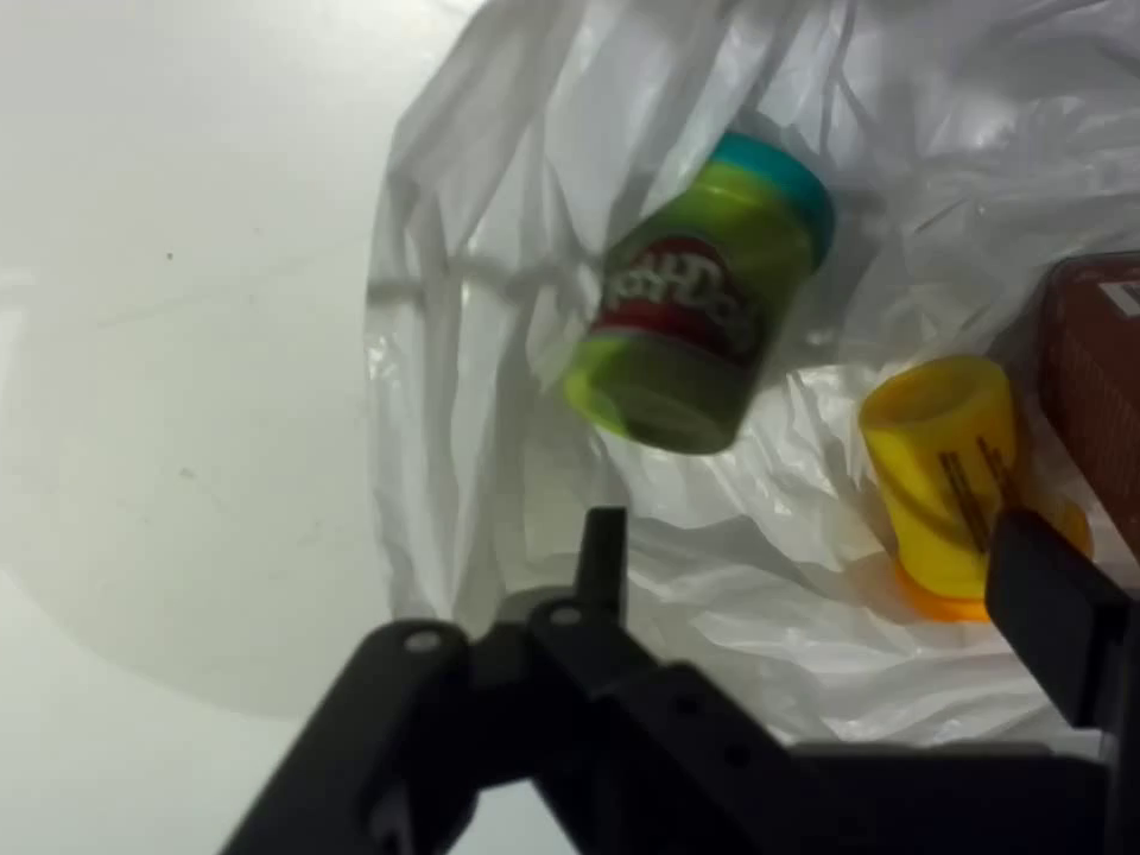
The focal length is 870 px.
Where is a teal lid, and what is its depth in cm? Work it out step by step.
Position in the image: (784, 176)
Opposite edges: (729, 131), (832, 239)
Apparent size = sqrt((832 - 729)**2 + (239 - 131)**2) = 149 px
True size ~ 3.5 cm
Distance from the camera = focal length * true size / apparent size = 870 * 3.5 / 149 = 20.4 cm
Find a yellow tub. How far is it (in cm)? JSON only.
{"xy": [947, 475], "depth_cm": 20.8}
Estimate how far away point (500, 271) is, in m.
0.22
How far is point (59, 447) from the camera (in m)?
0.27
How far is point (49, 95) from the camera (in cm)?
21.2
